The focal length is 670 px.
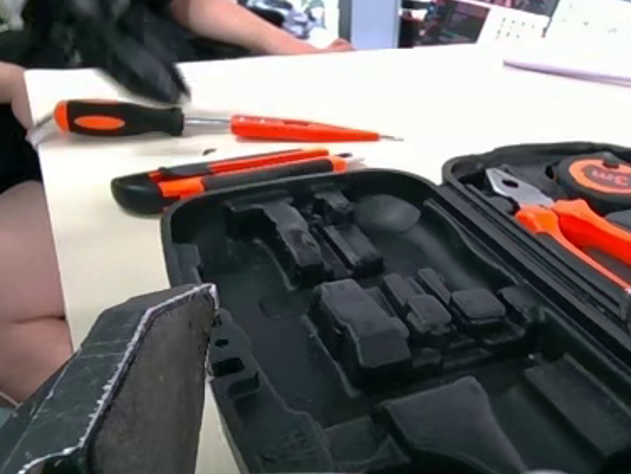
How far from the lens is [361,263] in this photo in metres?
0.303

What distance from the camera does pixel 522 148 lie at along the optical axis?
0.383m

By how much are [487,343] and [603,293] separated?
0.173 ft

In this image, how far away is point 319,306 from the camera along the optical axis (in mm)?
264

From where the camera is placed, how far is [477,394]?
215 mm

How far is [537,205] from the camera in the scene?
1.089 ft

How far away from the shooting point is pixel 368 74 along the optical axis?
2.114ft

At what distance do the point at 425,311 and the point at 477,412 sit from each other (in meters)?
0.055

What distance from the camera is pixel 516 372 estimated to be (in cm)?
23.6

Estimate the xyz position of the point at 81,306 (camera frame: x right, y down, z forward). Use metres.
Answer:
(-0.105, 0.032, 0.306)

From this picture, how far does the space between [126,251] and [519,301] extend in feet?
0.654

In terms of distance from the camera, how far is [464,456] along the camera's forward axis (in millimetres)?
192

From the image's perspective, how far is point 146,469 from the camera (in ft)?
0.227

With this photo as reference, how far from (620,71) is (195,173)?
1.556 feet

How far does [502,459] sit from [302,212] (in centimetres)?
18.7

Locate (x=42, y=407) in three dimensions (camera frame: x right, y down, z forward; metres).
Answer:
(-0.026, 0.016, 0.064)

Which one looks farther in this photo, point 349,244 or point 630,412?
point 349,244

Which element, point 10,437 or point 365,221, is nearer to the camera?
point 10,437

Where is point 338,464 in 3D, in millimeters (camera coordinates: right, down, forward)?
(7, 68, 195)

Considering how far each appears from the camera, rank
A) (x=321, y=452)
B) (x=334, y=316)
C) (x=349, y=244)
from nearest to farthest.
(x=321, y=452), (x=334, y=316), (x=349, y=244)

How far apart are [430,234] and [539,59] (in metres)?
0.437

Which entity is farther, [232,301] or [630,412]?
[232,301]

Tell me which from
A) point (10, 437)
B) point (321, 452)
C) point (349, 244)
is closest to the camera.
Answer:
point (10, 437)
